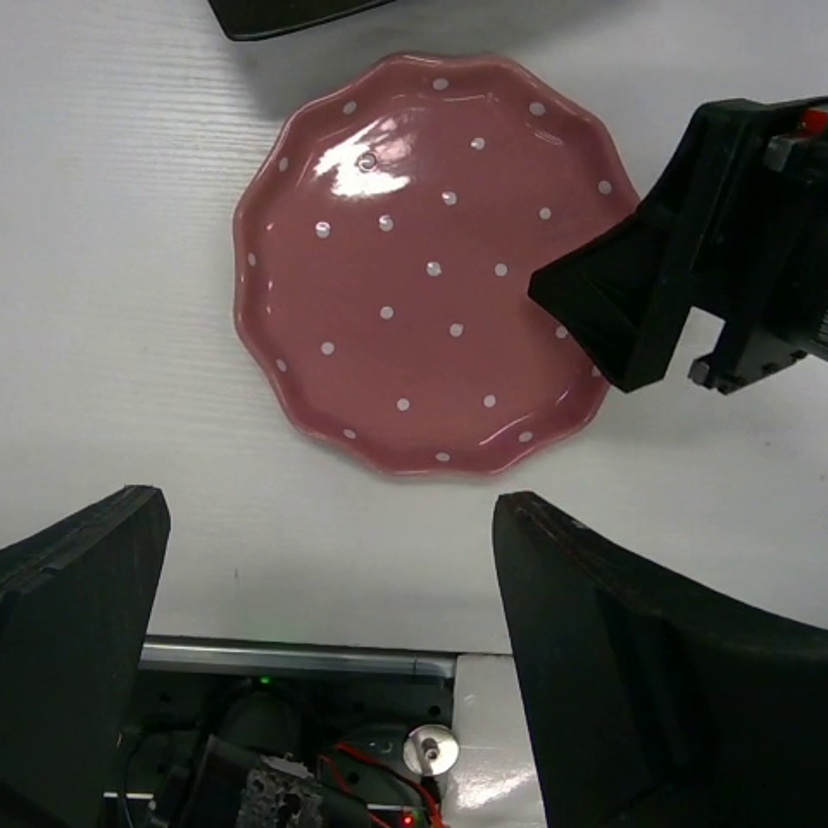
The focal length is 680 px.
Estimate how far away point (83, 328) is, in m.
0.330
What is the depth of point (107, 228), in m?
0.325
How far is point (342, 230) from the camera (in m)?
0.314
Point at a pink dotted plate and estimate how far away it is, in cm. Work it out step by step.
Location: (406, 206)
Edges: (435, 59), (435, 470)
Size in pixels = 470 − 59 = 411 px
Real size ≈ 18.7 cm
Depth = focal length × real size ÷ size in pixels = 680 × 18.7 ÷ 411 = 30.9 cm
